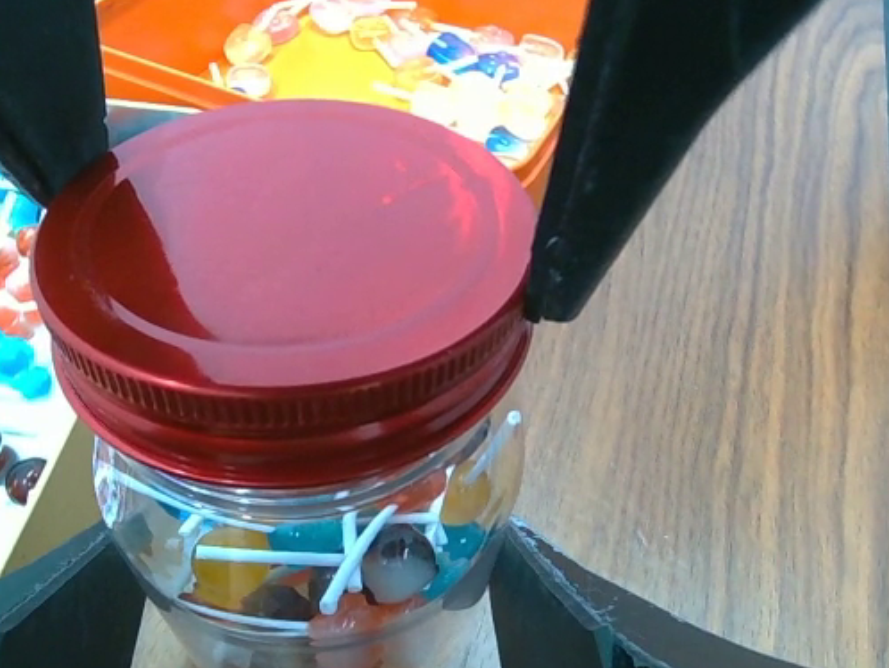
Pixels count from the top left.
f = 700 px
How far am I from the small red lid, measured at the fingertips? Reply in plain English. Answer: 8.3 centimetres.
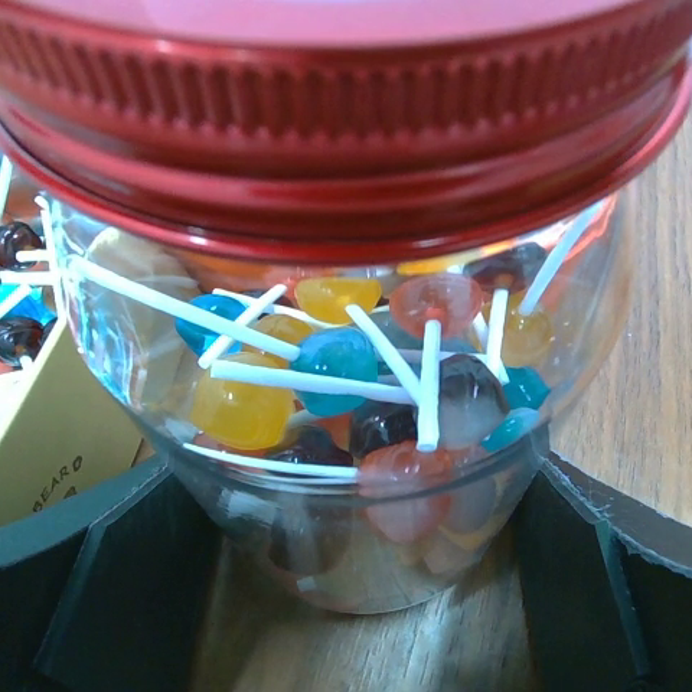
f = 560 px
How far am I from the jar, measured at the fingertips? Reply in plain English. Answer: 10.5 centimetres.
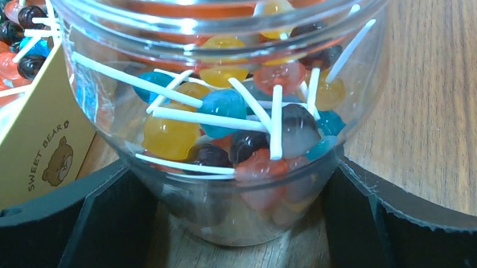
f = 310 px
How far am I from the small yellow box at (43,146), measured at the fingertips? Reply in plain English. Answer: 8.1 centimetres.
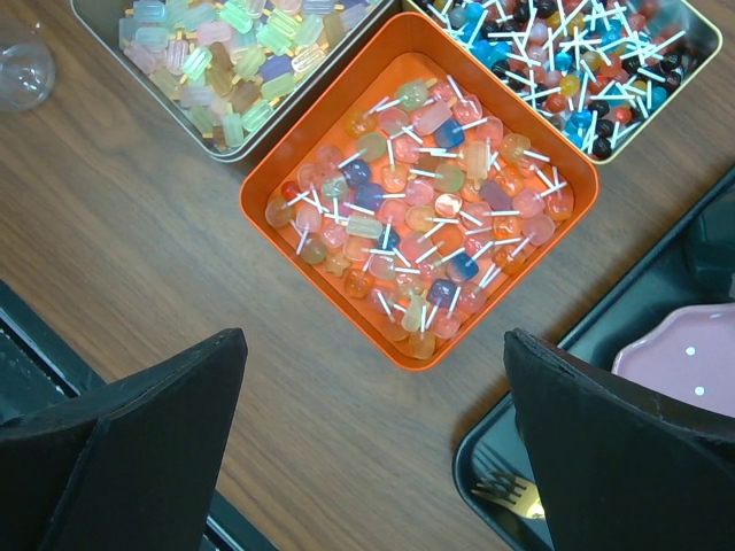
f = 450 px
How far am I from the orange tray at (409,51), measured at the fingertips? Reply in plain English. Answer: 28.2 centimetres.
